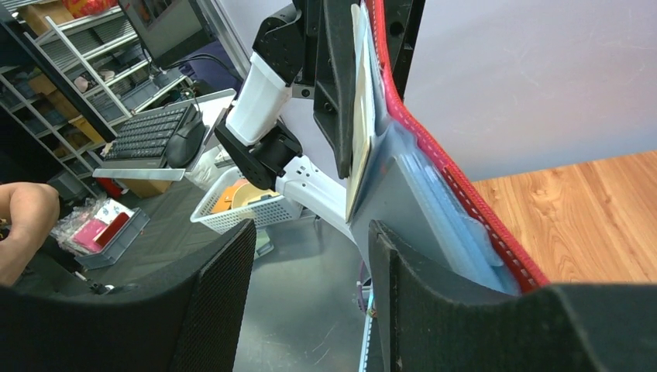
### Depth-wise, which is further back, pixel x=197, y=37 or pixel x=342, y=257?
pixel x=342, y=257

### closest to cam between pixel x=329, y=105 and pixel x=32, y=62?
pixel x=329, y=105

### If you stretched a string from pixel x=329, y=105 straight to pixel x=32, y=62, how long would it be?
493.4 centimeters

